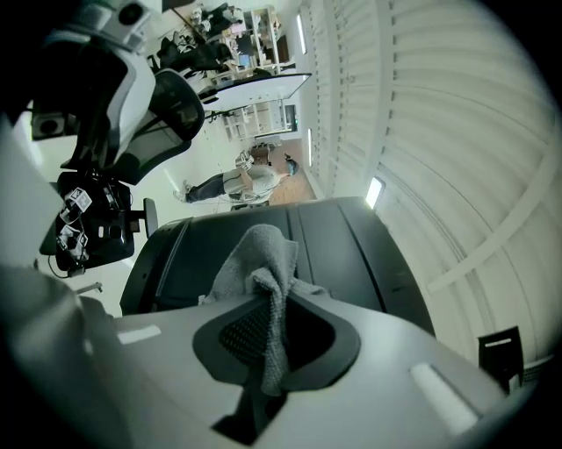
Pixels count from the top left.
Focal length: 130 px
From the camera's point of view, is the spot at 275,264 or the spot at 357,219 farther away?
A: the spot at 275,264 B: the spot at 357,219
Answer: B
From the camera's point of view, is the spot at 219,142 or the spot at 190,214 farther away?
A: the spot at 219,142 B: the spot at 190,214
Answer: A
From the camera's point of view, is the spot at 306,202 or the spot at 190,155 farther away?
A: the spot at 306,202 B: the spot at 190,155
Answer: B
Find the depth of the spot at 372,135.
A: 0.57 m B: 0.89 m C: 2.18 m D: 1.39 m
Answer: D
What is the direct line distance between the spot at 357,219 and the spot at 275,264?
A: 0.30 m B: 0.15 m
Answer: A
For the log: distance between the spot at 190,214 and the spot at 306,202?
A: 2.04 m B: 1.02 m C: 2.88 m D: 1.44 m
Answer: A
